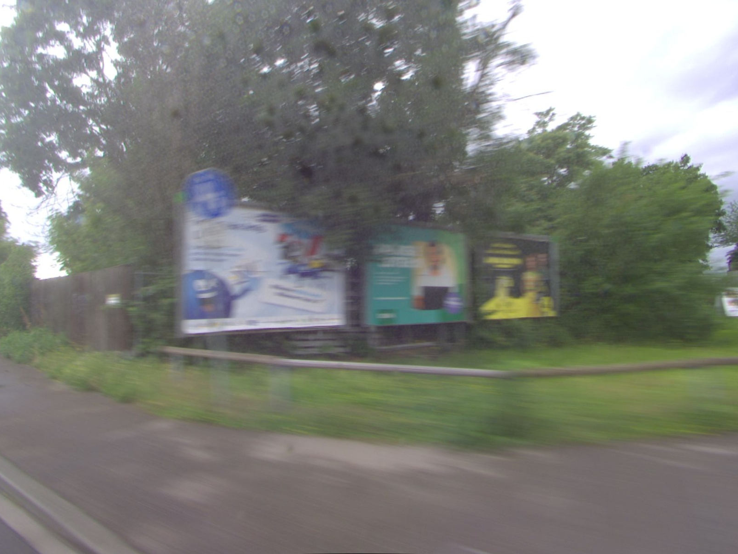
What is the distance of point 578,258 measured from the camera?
15713mm

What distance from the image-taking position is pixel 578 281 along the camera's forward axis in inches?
641

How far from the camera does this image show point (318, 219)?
9.27m

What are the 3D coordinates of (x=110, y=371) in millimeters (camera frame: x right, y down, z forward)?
(-4183, 1473, 7192)

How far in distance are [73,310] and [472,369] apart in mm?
9426

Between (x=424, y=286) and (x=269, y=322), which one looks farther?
(x=424, y=286)

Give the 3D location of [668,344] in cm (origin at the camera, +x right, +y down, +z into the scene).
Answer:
(933, 202, 1434)

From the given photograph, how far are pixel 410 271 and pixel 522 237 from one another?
497 cm

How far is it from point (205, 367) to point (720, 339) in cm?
1662

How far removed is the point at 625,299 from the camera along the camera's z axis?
1477cm

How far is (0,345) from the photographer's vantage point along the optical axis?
11829 millimetres

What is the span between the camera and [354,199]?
377 inches

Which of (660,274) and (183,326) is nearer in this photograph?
(183,326)

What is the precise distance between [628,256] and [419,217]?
955 cm

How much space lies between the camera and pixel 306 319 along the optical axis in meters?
10.1

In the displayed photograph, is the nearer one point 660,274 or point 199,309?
point 199,309

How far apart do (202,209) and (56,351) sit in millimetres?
5951

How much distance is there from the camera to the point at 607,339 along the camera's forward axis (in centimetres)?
1467

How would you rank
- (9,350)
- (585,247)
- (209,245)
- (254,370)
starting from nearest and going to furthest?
(209,245) → (254,370) → (9,350) → (585,247)

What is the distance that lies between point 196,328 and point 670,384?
8.12 metres

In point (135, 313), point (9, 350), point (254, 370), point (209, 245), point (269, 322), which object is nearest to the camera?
point (209, 245)

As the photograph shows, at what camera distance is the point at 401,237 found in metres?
11.9

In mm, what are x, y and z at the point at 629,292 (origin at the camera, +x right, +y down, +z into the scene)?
(8069, 466, 14251)
